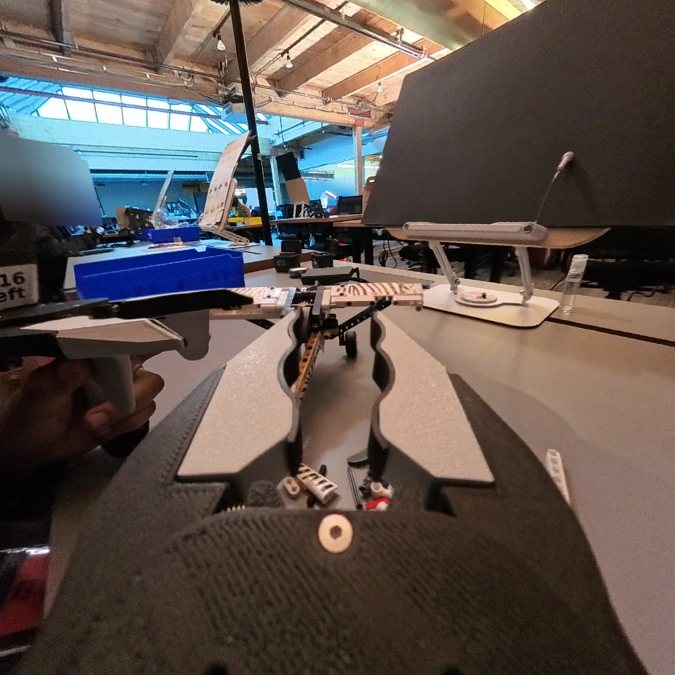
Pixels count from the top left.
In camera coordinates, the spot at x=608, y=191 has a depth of 31 centimetres.
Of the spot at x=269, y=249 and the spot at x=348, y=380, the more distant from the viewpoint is the spot at x=269, y=249.
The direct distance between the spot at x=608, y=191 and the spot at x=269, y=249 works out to 114 centimetres.
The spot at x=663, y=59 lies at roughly 28 centimetres from the camera.
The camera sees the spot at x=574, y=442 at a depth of 22 centimetres.
